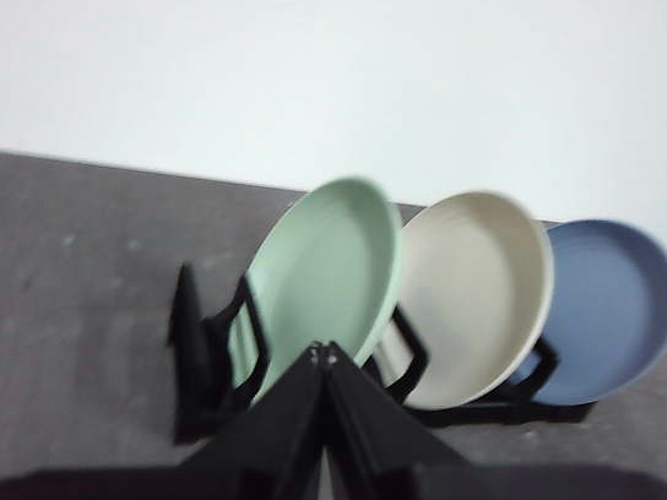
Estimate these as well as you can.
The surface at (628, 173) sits 101.5 cm from the camera.
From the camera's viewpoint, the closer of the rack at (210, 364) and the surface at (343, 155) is the rack at (210, 364).
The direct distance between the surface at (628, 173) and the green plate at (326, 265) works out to 77.5 cm.
